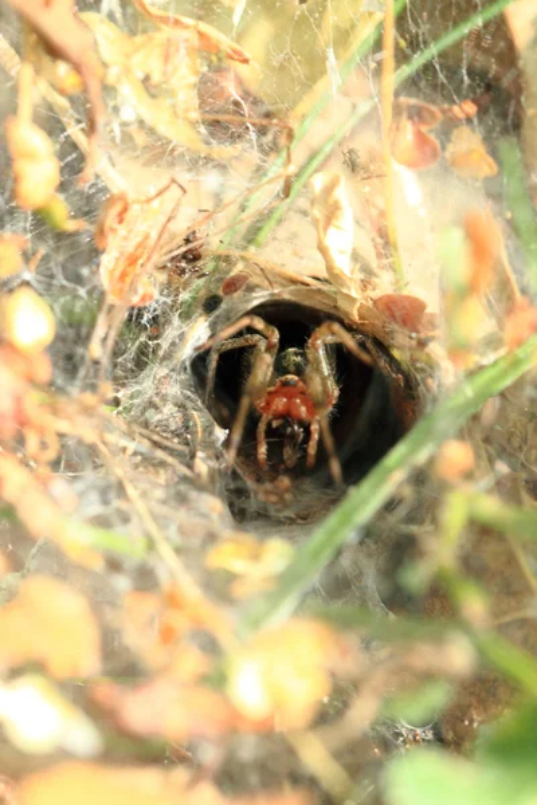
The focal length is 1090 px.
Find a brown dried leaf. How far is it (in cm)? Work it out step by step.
Position in the image: (168, 710)
Edges: (93, 699), (250, 725)
Span in pixels = sqrt((250 - 93)^2 + (725 - 699)^2) = 159 px
Real span ≈ 1.4 cm
Distance from the camera = focal length * real span / span in pixels = 1090 * 1.4 / 159 = 9.6 cm
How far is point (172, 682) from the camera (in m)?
0.096
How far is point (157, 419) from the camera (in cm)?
12.9
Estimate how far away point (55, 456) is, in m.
0.115
